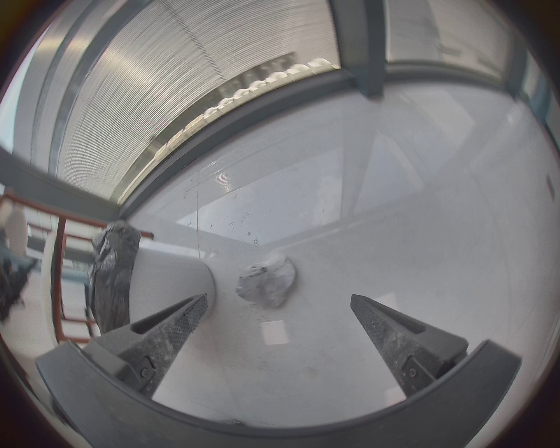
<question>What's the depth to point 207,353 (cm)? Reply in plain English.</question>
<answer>It's about 33.1cm away.</answer>
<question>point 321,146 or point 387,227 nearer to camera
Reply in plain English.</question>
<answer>It's point 387,227.</answer>
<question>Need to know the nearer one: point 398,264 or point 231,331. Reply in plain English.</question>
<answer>point 398,264</answer>
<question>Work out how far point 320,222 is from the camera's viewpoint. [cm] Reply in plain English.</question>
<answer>I'd estimate 31.4cm.</answer>
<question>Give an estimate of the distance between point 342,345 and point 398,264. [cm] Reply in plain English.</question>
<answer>Straight line: 19.1cm.</answer>
